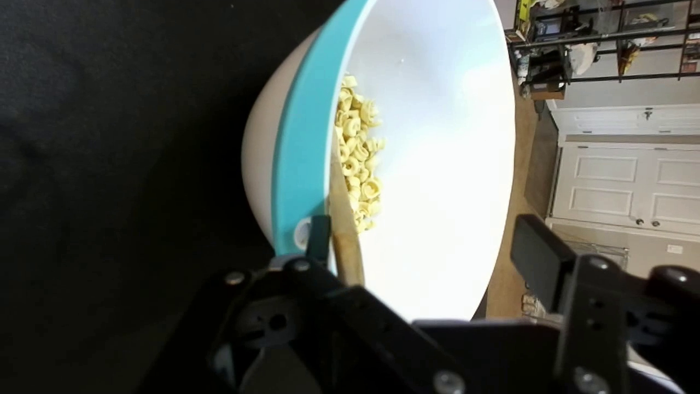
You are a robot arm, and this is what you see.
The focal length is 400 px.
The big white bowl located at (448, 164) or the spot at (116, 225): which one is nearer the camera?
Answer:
the spot at (116, 225)
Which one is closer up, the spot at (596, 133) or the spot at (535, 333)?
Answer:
the spot at (535, 333)
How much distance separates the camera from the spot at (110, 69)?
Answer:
around 24.5 cm
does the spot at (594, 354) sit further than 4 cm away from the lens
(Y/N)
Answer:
Y
